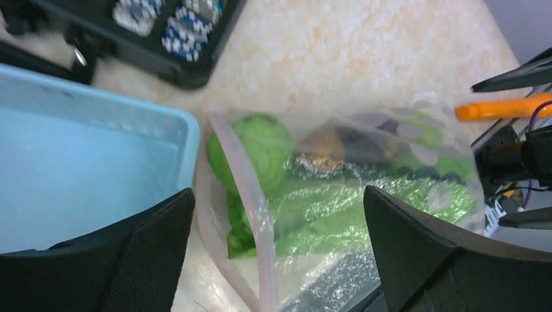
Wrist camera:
the surface at (58,238) camera distance = 253 millimeters
camera-to-surface at (364,26) distance = 442 millimeters
the surface at (502,119) depth = 521 millimeters
shallower of the surface at (122,193) and the surface at (239,153) = the surface at (239,153)
camera-to-surface at (124,110) distance = 231 millimeters
camera-to-surface at (446,161) distance = 257 millimeters
point-to-point distance the surface at (124,110)–the surface at (446,161) = 287 millimeters
